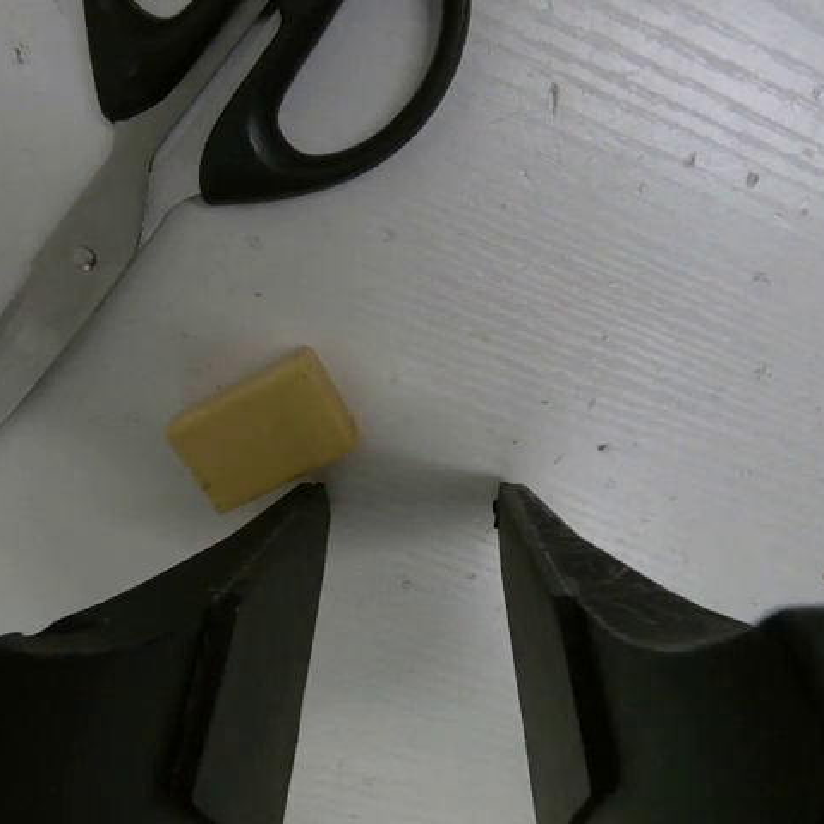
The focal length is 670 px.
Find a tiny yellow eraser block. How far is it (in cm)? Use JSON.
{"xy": [280, 424], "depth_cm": 13.6}
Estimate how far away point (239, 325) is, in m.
0.138
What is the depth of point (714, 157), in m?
0.132
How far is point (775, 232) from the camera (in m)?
0.137
